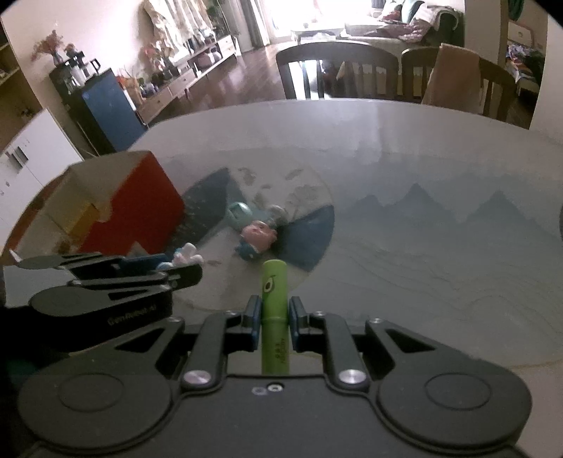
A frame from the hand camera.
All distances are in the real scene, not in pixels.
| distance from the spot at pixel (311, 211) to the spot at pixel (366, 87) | 165.3 centimeters |
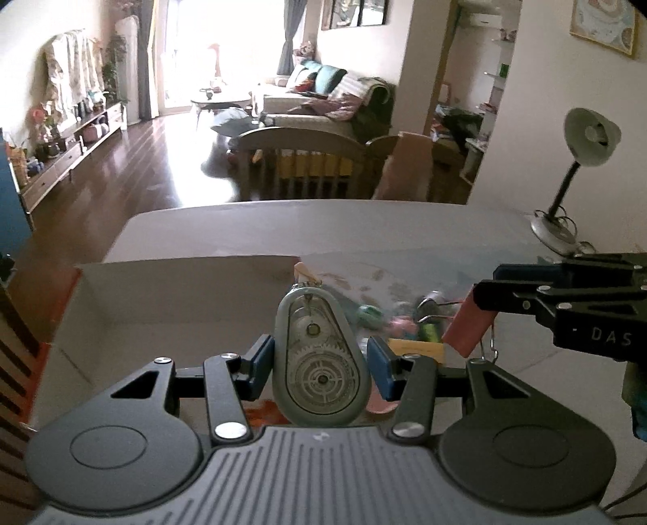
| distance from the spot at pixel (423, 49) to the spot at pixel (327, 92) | 121.7 centimeters |
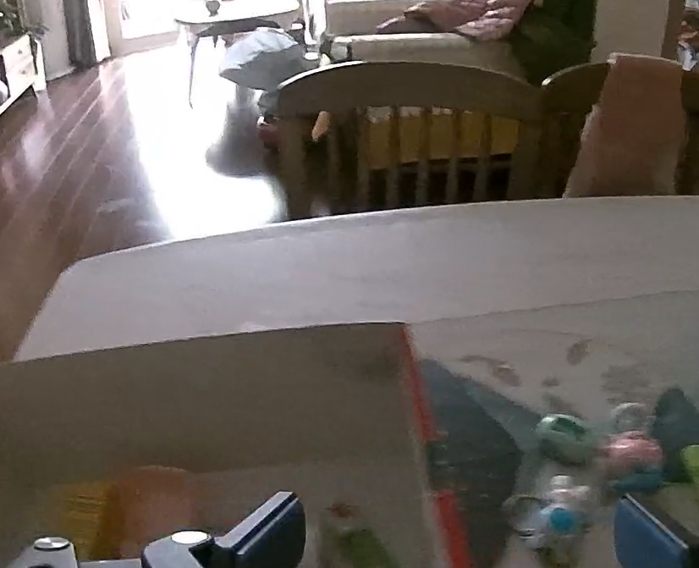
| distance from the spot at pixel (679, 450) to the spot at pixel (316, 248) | 37.6 centimeters |
